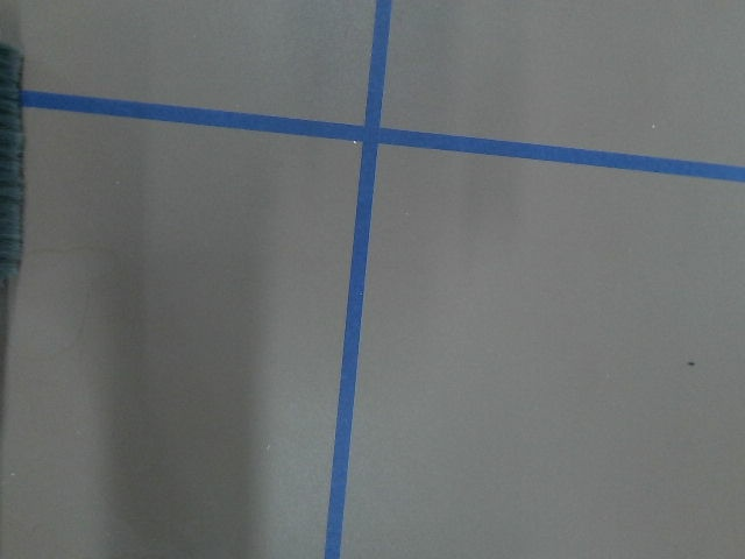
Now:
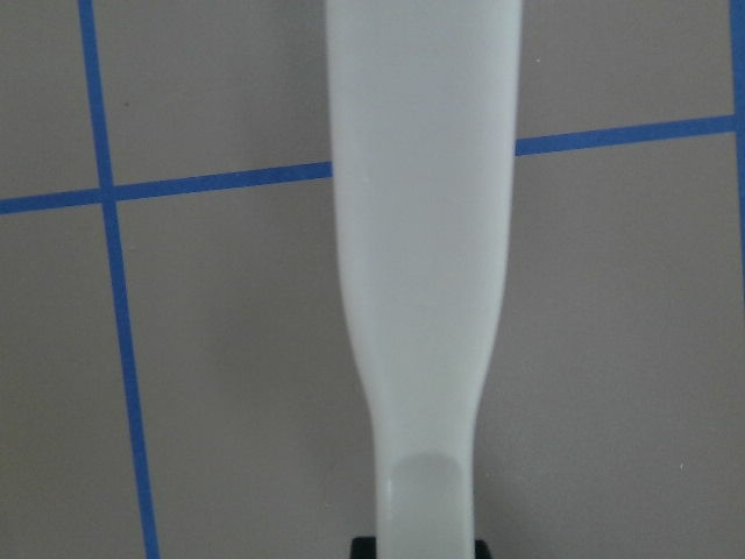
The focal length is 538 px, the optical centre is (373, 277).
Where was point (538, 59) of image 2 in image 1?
[191, 32]
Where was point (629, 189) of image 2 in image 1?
[257, 173]
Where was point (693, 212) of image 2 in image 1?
[312, 206]
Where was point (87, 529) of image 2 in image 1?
out of view
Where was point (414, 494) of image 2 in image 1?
out of view
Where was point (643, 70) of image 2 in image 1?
[286, 65]
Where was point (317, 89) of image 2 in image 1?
out of view
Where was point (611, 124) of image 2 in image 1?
[250, 108]
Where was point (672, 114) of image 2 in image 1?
[306, 112]
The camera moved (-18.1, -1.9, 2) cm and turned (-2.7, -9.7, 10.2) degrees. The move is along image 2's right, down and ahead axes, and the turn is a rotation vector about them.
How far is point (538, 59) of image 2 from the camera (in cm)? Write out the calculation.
In image 1: (191, 32)
Lens distortion: small
Without the rotation = (191, 32) rotated by (2.7, 9.7, -10.2) degrees = (244, 41)
Shift in x = 244 - 538 = -294 px
Pixels from centre = 244 - 373 = -129 px
Depth = (focal length * move right - pixels from centre * move ahead) / shift = (538 * (-18.1) - (-129) * 2) / (-294) = (-9737.8 - (-258)) / (-294) = -9479.8 / (-294) = 32.2 cm
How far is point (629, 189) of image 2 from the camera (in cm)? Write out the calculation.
In image 1: (257, 173)
Lens distortion: small
Without the rotation = (257, 173) rotated by (2.7, 9.7, -10.2) degrees = (330, 163)
Shift in x = 330 - 629 = -299 px
Pixels from centre = 330 - 373 = -43 px
Depth = (focal length * move right - pixels from centre * move ahead) / shift = (538 * (-18.1) - (-43) * 2) / (-299) = (-9737.8 - (-86)) / (-299) = -9651.8 / (-299) = 32.3 cm
